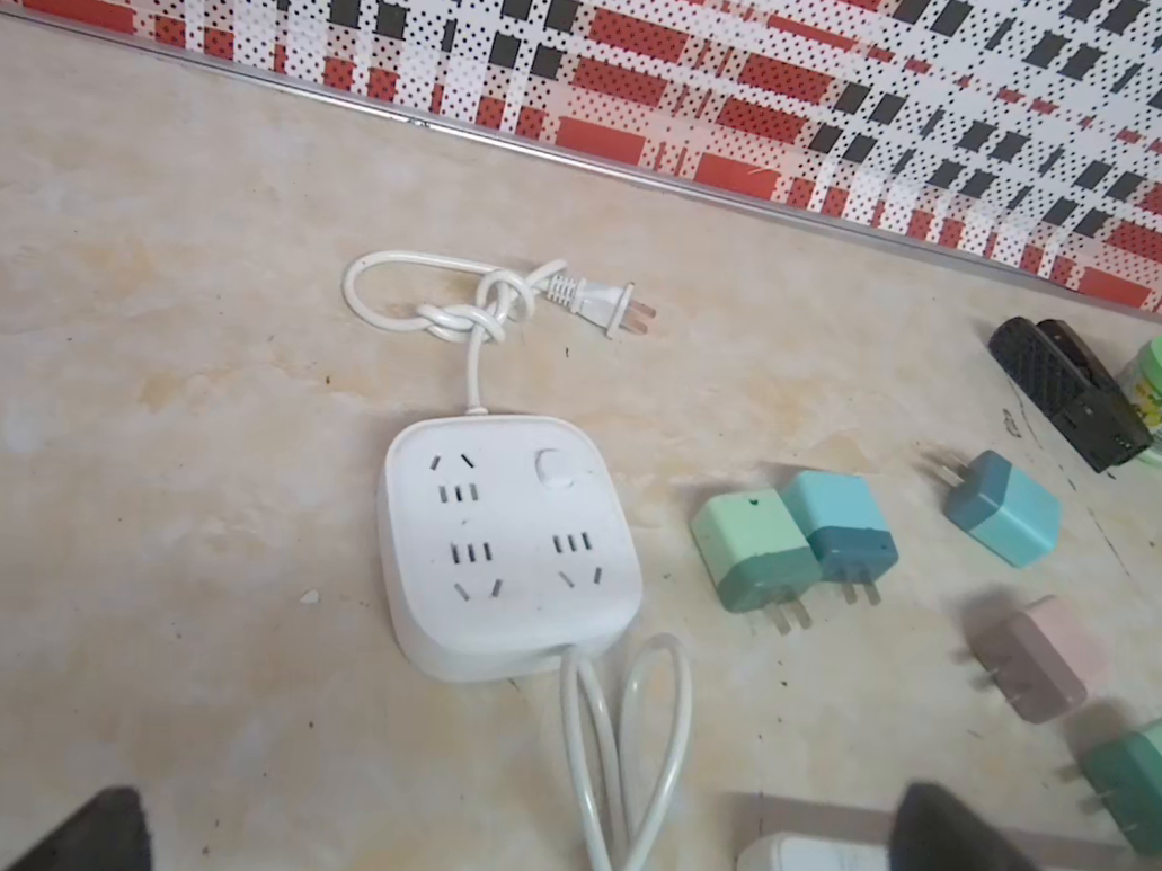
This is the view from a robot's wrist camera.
Input: Pushing it away from the image centre, which direction does the teal plug at pixel column 1002, row 504 go: right or left?
Output: right
Input: Splitting the image with a vertical line between the teal-based plug at pixel column 836, row 513 and the pink plug at pixel column 1039, row 654, is the pink plug at pixel column 1039, row 654 in the left or right part?
Output: right
Input: If each half of the frame held a separate inventory, which half's inventory, left or right, would contain the teal plug at pixel column 1002, row 504?
Output: right
Input: In the camera's view, should the gripper head right or left to get from the teal-based plug at pixel column 836, row 513 to the pink plug at pixel column 1039, row 654?
Output: right
